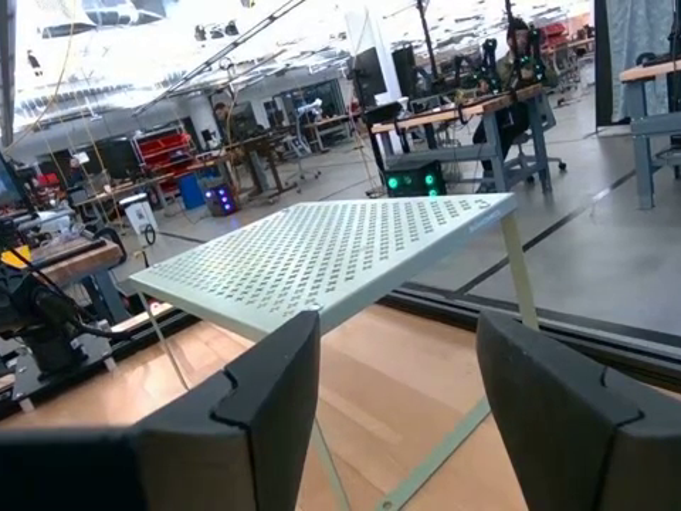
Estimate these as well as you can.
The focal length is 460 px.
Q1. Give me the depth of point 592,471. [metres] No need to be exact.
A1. 0.06

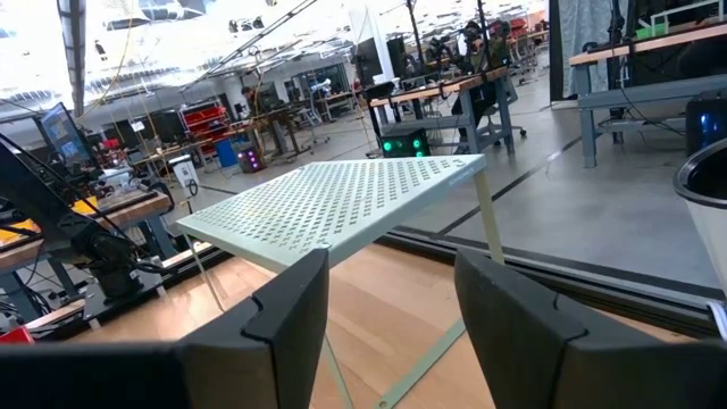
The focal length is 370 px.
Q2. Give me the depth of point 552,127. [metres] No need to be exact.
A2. 4.14

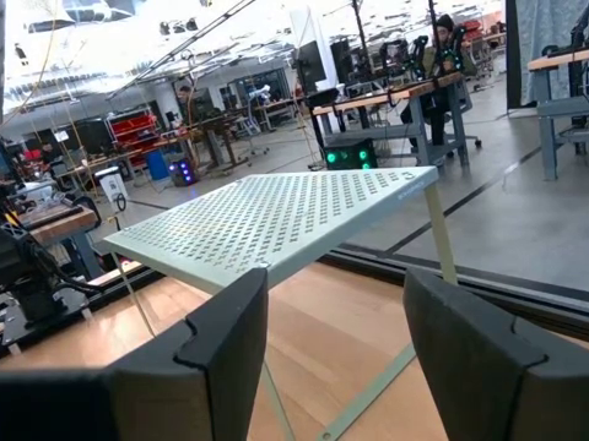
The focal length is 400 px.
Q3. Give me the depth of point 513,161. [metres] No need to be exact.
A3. 3.38

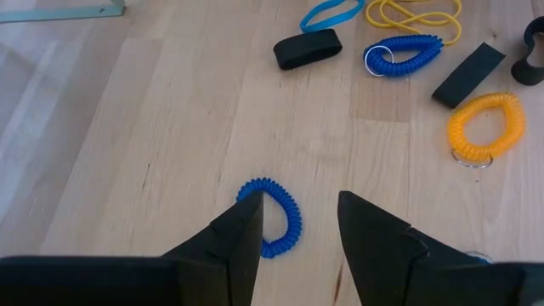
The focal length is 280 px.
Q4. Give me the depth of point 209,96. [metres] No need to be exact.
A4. 0.25

